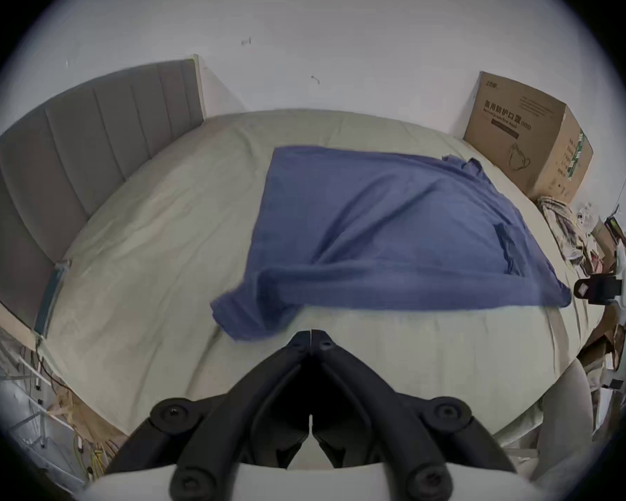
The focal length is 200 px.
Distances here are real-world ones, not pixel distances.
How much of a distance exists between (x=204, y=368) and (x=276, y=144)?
1.630 ft

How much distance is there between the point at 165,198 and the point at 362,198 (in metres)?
0.361

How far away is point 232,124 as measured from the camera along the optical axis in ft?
2.076

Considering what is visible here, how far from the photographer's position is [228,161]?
15.60 inches

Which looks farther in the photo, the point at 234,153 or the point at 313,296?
the point at 234,153

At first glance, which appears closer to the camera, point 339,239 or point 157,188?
point 339,239

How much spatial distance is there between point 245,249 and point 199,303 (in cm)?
8.4

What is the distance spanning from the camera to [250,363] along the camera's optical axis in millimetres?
151

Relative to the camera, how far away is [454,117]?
0.793 metres

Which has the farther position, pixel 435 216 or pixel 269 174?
pixel 269 174

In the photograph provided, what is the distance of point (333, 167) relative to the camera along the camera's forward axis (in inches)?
14.68

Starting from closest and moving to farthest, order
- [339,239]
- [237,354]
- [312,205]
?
[237,354] < [339,239] < [312,205]

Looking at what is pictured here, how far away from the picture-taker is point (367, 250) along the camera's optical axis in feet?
0.739

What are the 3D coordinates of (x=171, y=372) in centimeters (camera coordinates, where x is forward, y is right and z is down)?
(13.2, -13.2, 11.5)

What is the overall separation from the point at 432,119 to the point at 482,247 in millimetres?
1014

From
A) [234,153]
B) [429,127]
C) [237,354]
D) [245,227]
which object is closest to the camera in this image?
[237,354]

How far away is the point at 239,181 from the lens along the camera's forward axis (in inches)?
13.27

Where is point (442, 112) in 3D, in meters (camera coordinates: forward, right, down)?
(0.780, 0.729, -0.771)

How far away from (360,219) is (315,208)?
0.066m

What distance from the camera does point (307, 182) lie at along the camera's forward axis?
1.086 feet

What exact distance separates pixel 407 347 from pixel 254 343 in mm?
138

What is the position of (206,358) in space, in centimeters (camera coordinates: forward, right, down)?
(14.8, -9.7, 9.9)

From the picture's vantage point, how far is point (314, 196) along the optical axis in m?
0.303
